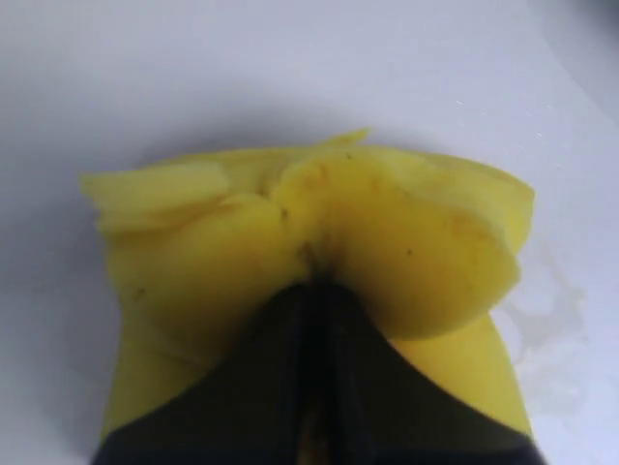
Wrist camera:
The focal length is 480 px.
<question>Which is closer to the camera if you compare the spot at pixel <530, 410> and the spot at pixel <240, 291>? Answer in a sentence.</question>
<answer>Out of the spot at pixel <530, 410> and the spot at pixel <240, 291>, closest to the camera is the spot at pixel <240, 291>.</answer>
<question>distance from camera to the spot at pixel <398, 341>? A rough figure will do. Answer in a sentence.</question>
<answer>The depth of the spot at pixel <398, 341> is 125 millimetres.</answer>
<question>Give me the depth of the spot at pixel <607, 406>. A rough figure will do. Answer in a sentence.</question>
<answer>From where the picture was taken, the spot at pixel <607, 406> is about 150 millimetres away.</answer>
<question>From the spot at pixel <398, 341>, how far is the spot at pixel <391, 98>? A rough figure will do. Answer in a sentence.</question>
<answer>The straight-line distance between the spot at pixel <398, 341> and the spot at pixel <391, 98> is 72 millimetres.</answer>
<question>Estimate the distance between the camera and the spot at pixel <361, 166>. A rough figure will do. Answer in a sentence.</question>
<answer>The image puts the spot at pixel <361, 166> at a depth of 128 millimetres.</answer>
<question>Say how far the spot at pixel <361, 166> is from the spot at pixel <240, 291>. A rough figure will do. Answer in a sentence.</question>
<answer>The Euclidean distance from the spot at pixel <361, 166> to the spot at pixel <240, 291> measures 46 millimetres.</answer>
